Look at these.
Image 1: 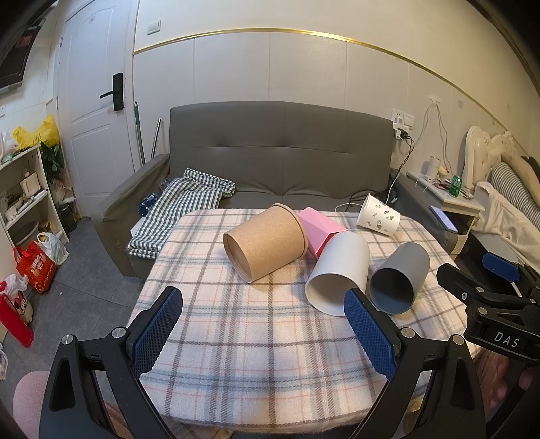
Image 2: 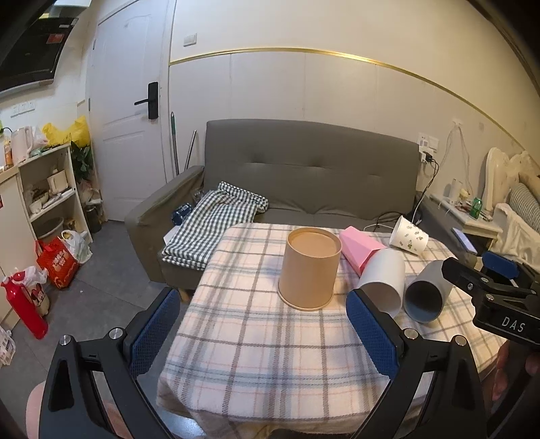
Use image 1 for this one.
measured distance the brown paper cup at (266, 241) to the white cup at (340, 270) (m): 0.094
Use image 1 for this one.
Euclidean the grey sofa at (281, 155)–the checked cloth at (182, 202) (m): 0.490
